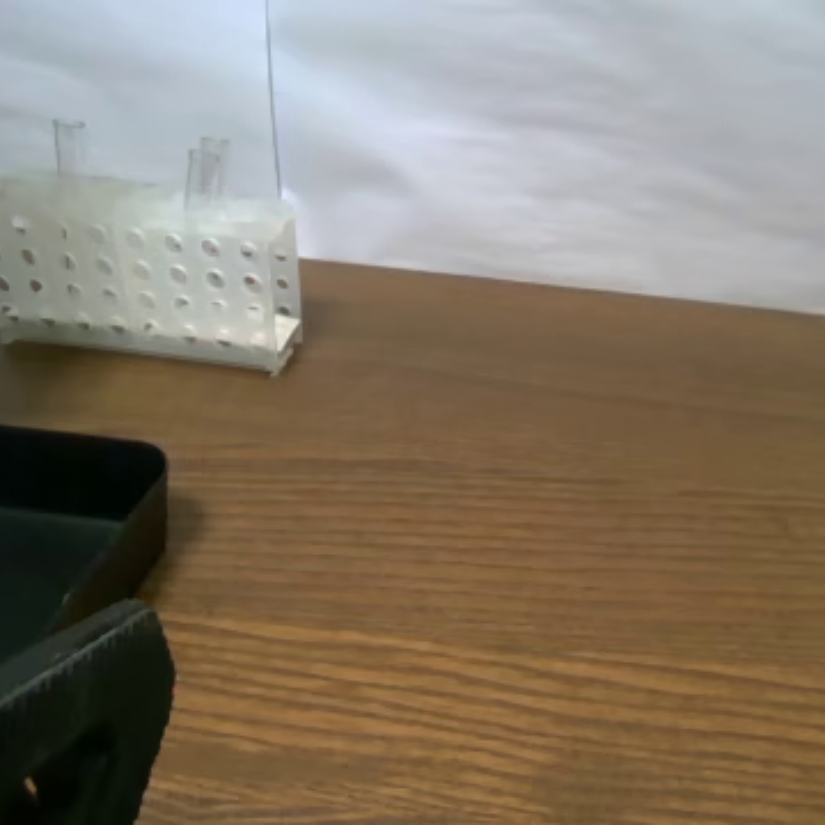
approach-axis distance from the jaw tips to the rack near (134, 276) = 35.7 centimeters
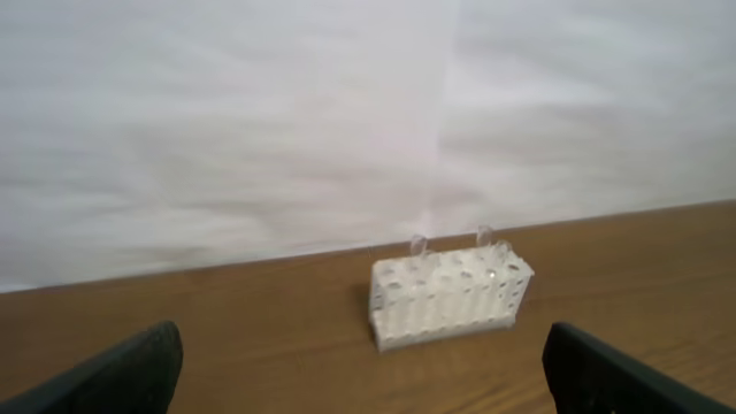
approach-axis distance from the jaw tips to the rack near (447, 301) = 27.1 centimeters
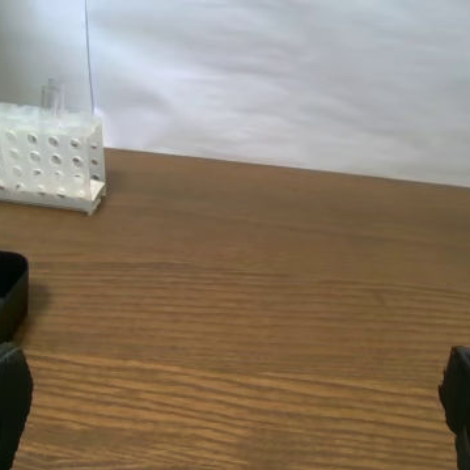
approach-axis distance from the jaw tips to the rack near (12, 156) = 35.7 centimeters
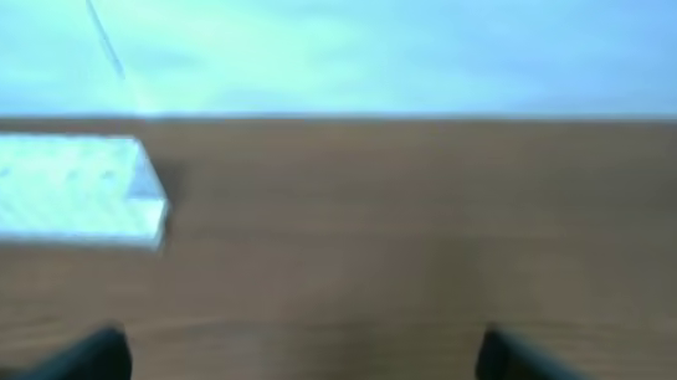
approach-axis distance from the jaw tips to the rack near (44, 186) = 23.3 centimeters
